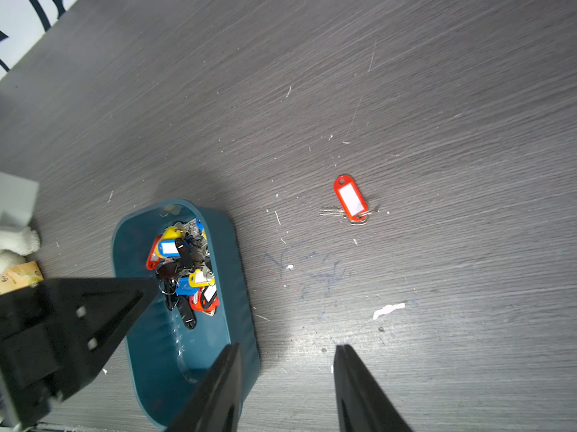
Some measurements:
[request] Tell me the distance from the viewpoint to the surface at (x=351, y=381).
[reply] 7.1 cm.
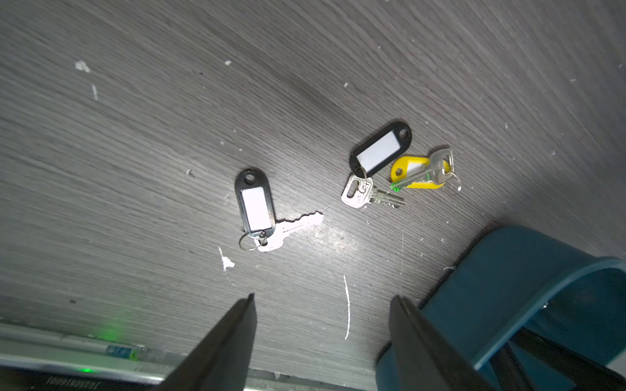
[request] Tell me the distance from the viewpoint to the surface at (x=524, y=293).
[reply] 15.1 cm.
